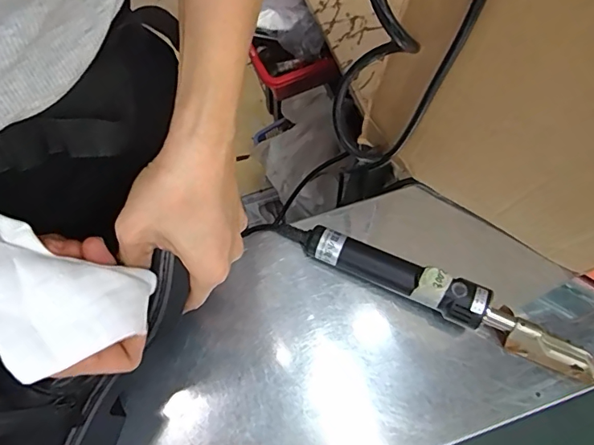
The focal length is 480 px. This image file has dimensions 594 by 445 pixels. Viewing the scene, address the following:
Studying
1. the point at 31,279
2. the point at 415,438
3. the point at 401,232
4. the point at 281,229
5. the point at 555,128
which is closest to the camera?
the point at 31,279

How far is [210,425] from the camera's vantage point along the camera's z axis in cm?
40.4

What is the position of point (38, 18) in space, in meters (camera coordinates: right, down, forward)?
(-0.115, -0.091, 0.214)

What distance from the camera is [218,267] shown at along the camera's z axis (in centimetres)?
28.3

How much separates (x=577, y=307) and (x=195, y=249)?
490 mm

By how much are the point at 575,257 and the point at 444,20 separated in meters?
0.259

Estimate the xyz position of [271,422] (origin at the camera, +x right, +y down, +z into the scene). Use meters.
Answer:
(-0.022, 0.168, 0.406)

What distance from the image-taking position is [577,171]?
13.43 inches

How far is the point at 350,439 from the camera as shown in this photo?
0.404 m

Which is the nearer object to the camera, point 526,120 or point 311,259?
point 526,120

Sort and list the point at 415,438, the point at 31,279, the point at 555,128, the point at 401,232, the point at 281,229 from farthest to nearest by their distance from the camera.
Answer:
the point at 401,232
the point at 281,229
the point at 415,438
the point at 555,128
the point at 31,279

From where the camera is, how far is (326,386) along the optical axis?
0.420 meters

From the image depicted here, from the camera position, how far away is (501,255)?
47.7 cm

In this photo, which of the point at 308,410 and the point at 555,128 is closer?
the point at 555,128

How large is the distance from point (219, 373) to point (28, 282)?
219 millimetres

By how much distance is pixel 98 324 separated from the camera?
9.55 inches

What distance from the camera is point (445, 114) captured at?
1.227ft

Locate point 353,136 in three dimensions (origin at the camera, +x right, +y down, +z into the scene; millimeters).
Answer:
(87, -133, 750)

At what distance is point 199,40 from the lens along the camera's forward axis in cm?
25.5

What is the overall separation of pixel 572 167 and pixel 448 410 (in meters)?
0.222

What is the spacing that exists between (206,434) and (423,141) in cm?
30.8

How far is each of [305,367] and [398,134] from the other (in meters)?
0.223

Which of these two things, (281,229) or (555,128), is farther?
(281,229)
